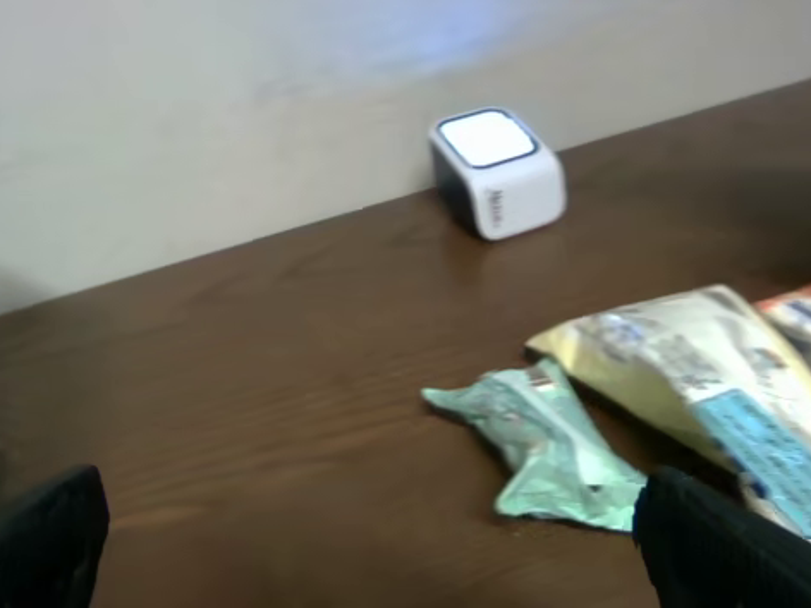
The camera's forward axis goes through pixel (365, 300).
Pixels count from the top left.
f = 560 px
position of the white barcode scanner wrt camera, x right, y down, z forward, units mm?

112, -110, 477

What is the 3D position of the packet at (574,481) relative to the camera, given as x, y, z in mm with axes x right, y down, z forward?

94, 83, 252

